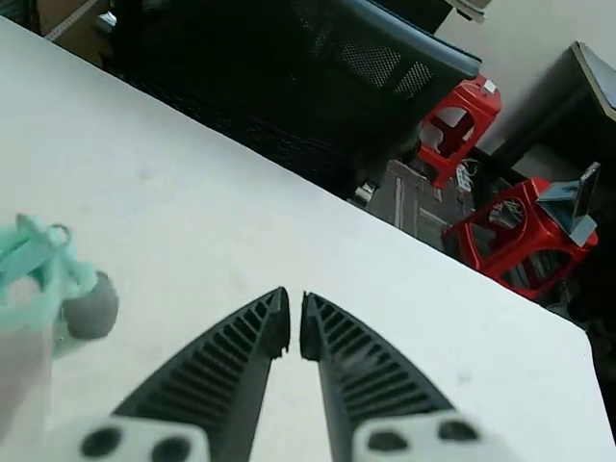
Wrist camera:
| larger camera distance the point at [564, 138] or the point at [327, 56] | the point at [564, 138] |
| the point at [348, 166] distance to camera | 68.6 cm |
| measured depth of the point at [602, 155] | 198.2 cm |
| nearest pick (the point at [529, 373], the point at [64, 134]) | the point at [64, 134] |
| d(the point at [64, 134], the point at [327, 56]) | 29.2 cm |
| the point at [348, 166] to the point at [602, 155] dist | 181.5 cm |
